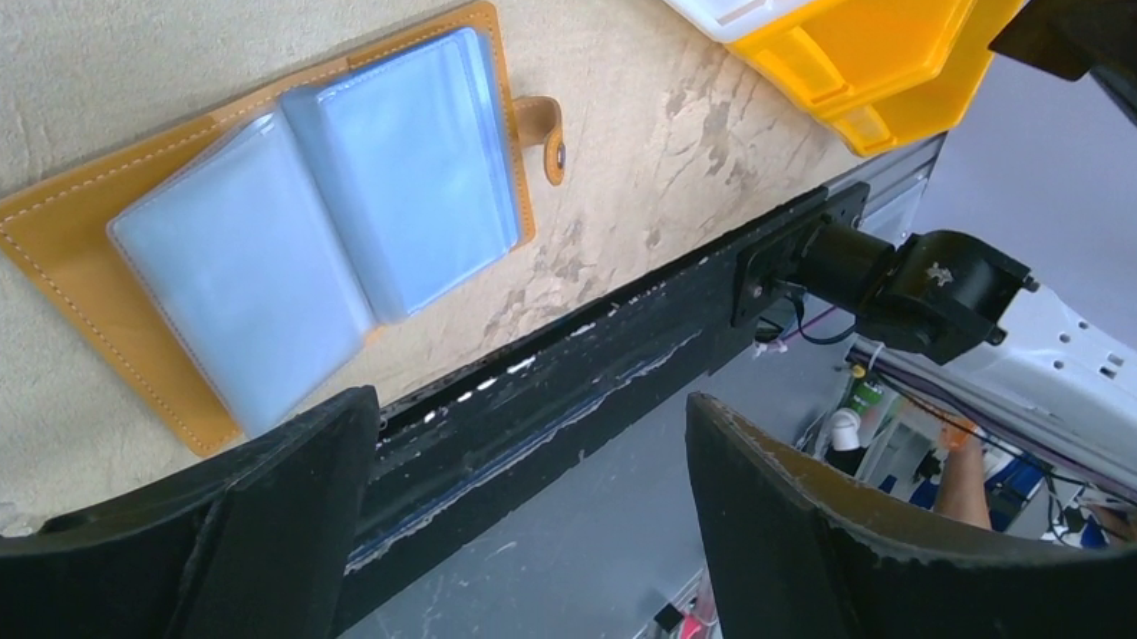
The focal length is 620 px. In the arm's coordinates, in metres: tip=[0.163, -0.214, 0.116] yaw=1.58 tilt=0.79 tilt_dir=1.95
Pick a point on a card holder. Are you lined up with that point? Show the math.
Card holder: pixel (48, 223)
Spot straight below the gripper: (337, 252)
Error right in the image ~ -0.069 m
Error up in the image ~ 0.033 m
Image right, in the arm's axes = (cos(yaw), sin(yaw)) = (cos(1.58), sin(1.58)) = (-0.009, 1.000)
Image up, in the arm's axes = (-sin(yaw), cos(yaw)) = (-1.000, -0.009)
Move = error right * image right + error up * image up = -0.069 * (-0.009, 1.000) + 0.033 * (-1.000, -0.009) = (-0.032, -0.069) m
New position = tip + move = (0.163, -0.214) + (-0.032, -0.069) = (0.131, -0.283) m
Distance to move = sqrt((-0.032)**2 + (-0.069)**2) = 0.076 m
Lined up (within 0.02 m)? 0.076 >= 0.02, so no
